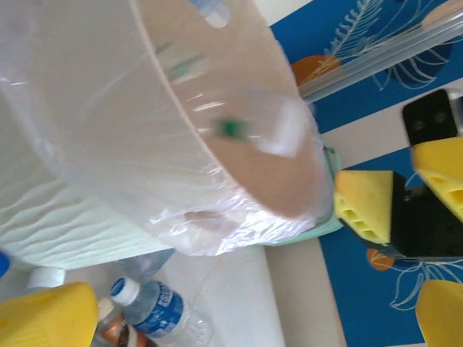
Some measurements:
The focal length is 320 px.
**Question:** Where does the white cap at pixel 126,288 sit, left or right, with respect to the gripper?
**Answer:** left

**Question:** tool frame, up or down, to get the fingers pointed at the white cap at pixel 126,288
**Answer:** down

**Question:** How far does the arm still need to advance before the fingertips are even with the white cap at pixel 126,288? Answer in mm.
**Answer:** 221

